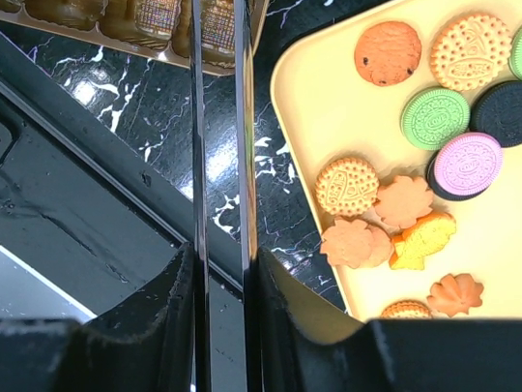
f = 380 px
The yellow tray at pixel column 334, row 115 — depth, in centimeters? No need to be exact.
28 centimeters, roughly.
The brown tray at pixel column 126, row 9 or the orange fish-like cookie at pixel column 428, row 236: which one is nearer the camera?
It looks like the brown tray is nearer.
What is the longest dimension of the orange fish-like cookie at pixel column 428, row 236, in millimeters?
It measures roughly 62 millimeters.
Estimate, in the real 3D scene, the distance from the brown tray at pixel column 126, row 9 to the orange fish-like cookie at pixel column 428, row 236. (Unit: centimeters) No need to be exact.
It's about 27 centimeters.
